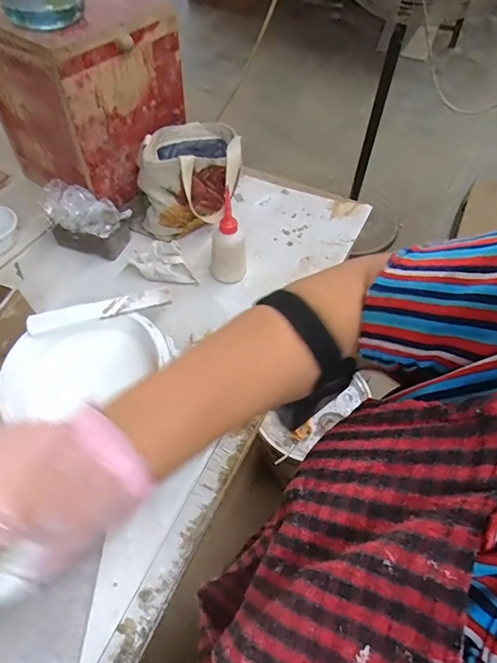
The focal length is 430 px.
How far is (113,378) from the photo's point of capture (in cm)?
65.5

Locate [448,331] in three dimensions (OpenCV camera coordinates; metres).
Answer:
(0.103, 0.000, 0.224)

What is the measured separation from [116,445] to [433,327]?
180 millimetres

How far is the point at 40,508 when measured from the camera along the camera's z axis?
0.632ft

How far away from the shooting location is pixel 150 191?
0.766m

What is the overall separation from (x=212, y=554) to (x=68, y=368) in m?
0.812

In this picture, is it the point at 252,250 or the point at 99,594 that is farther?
the point at 252,250

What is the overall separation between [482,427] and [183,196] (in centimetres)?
69.2

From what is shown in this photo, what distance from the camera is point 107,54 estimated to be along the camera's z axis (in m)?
0.679

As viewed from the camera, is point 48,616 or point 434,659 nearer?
point 434,659

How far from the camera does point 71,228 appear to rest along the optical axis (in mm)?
791

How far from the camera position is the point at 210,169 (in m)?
0.772

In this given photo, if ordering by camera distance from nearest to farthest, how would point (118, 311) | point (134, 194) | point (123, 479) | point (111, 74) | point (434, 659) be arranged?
point (434, 659) → point (123, 479) → point (118, 311) → point (111, 74) → point (134, 194)

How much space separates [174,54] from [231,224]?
338 mm

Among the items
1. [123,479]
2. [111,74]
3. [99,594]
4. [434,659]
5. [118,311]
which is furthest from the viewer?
[111,74]

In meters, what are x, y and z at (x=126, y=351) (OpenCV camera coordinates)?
(-0.187, 0.031, 0.661)

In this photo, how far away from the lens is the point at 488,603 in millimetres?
152

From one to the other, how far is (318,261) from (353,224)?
0.120 m

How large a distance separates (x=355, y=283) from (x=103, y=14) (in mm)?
670

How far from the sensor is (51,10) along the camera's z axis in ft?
2.095

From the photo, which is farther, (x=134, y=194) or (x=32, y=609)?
(x=134, y=194)

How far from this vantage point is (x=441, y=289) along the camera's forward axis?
0.763 ft

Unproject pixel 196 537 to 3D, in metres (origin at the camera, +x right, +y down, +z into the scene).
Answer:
(-0.067, 0.266, 0.551)
